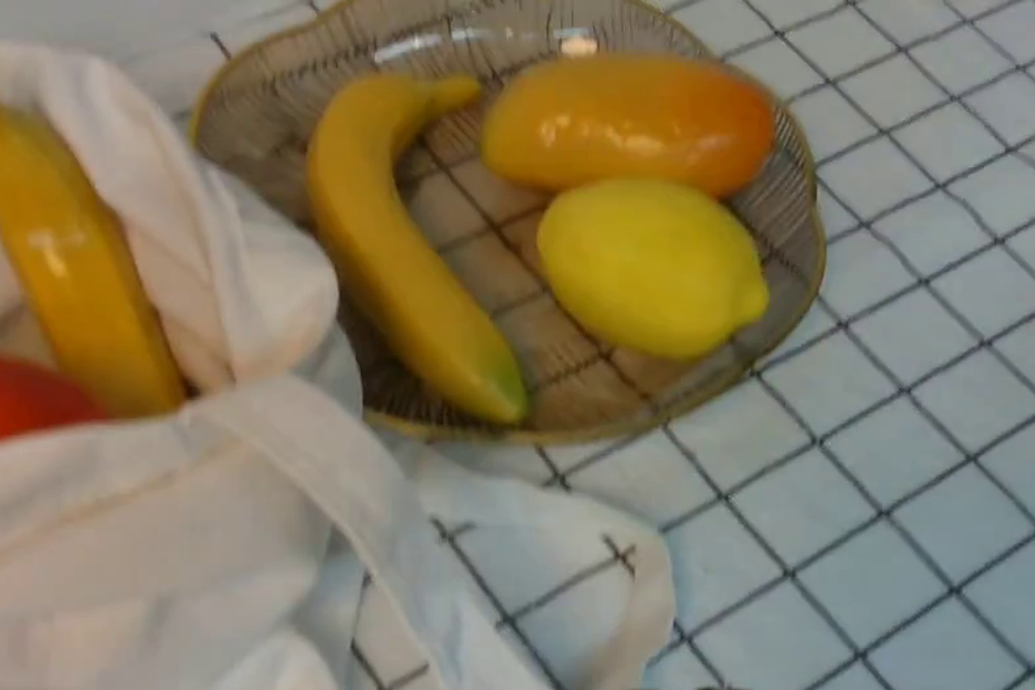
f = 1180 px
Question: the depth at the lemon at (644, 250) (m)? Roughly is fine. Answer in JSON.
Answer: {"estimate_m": 0.42}

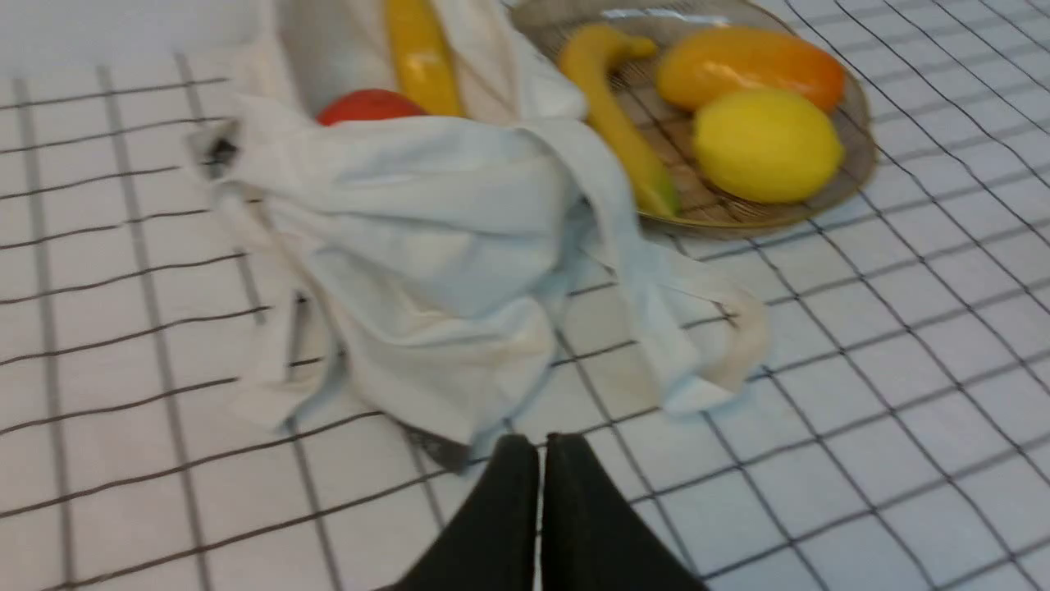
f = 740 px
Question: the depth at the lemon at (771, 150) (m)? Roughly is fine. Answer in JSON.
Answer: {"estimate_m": 0.42}

